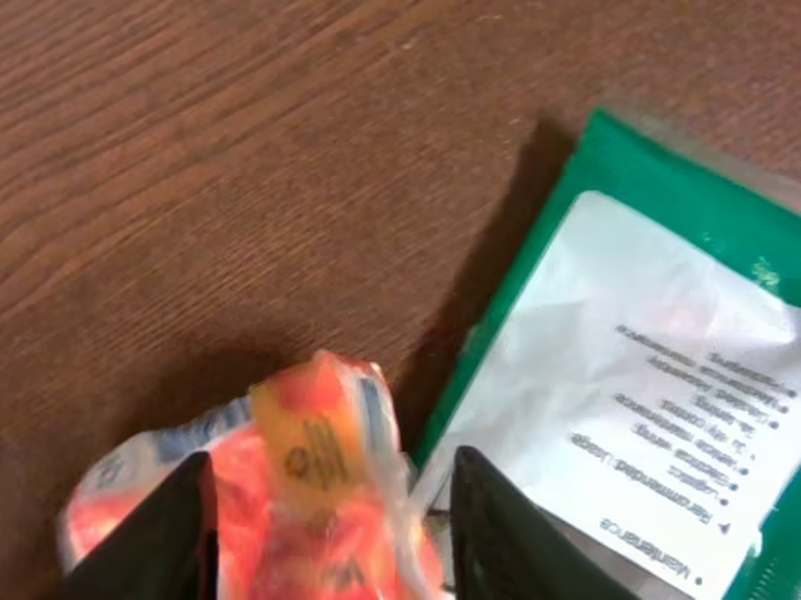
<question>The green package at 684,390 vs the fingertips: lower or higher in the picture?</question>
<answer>higher</answer>
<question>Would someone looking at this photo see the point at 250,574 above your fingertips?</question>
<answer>nope</answer>
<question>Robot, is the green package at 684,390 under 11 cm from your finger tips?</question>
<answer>yep</answer>
